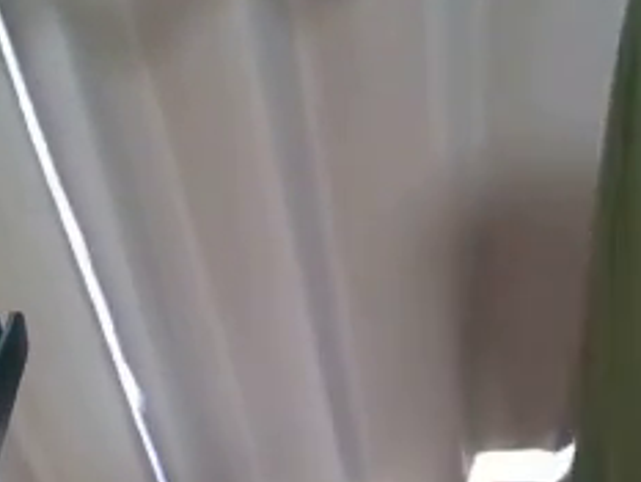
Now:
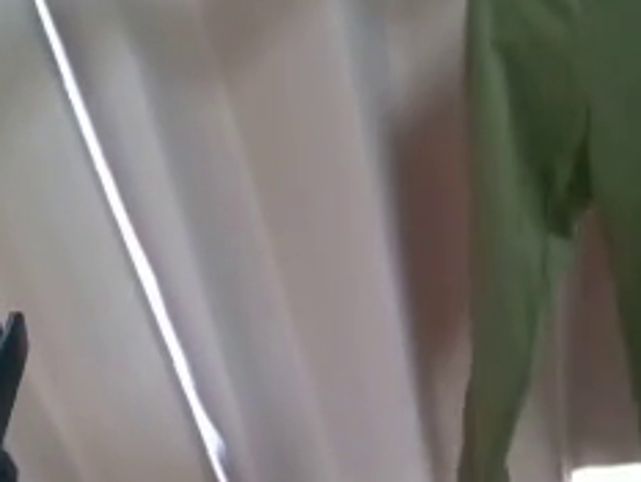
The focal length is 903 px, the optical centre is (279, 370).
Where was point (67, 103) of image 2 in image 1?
[7, 77]
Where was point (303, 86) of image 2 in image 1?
[214, 76]
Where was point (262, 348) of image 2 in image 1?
[177, 308]
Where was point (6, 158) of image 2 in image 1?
out of view
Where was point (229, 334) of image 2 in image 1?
[147, 292]
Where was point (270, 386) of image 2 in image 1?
[185, 344]
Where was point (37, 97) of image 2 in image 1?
out of view
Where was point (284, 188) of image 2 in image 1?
[197, 164]
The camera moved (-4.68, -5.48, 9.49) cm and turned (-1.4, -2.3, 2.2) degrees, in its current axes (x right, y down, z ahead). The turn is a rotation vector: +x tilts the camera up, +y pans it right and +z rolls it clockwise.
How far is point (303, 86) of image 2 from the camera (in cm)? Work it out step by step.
Match in image 1: (214, 76)
Lens distortion: small
Without the rotation = (214, 76) rotated by (1.4, 2.3, -2.2) degrees = (238, 54)
Shift in x = 238 - 303 = -65 px
Pixels from centre = 238 - 279 = -41 px
Depth = (focal length · move right - pixels from centre · move ahead) / shift = (903 · (-4.68) - (-41) · 9.49) / (-65) = (-4226.04 - (-389.09)) / (-65) = -3836.95 / (-65) = 59.0 cm
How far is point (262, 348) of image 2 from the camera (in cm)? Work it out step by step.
Match in image 1: (177, 308)
Lens distortion: small
Without the rotation = (177, 308) rotated by (1.4, 2.3, -2.2) degrees = (211, 289)
Shift in y = 289 - 348 = -59 px
Pixels from centre = 289 - 370 = -81 px
Depth = (focal length · move down - pixels from centre · move ahead) / shift = (903 · (-5.48) - (-81) · 9.49) / (-59) = (-4948.44 - (-768.69)) / (-59) = -4179.75 / (-59) = 70.8 cm
